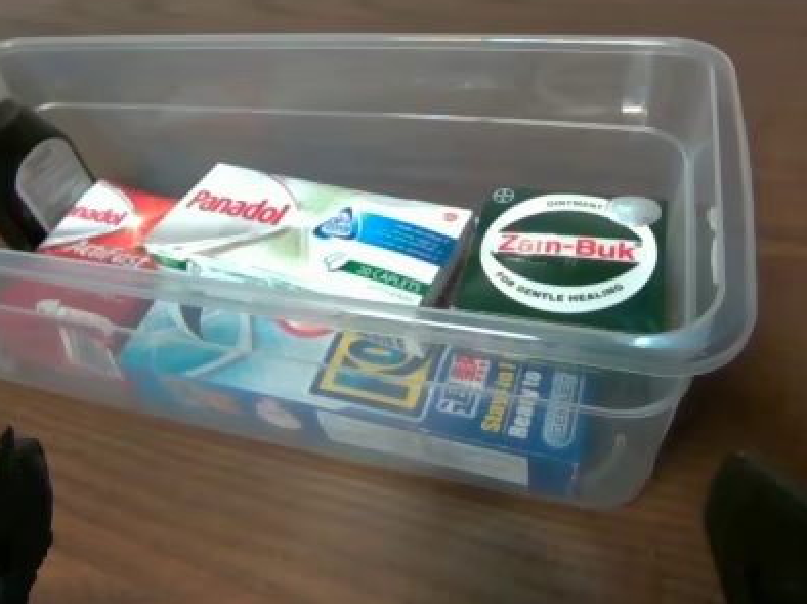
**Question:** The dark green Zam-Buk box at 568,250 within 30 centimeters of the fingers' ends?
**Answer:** yep

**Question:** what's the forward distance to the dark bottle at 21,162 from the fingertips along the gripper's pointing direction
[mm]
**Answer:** Looking down the gripper's axis, the fingertips are behind the dark bottle at 21,162 by 209 millimeters.

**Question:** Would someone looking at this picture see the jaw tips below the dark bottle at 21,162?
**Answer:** Yep.

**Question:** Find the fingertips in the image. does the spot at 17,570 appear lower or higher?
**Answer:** In the image, the spot at 17,570 appears lower than the fingertips.

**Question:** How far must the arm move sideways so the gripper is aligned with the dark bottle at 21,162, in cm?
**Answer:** The lateral move that lines the hand up with the dark bottle at 21,162 is 15.8 centimeters left.

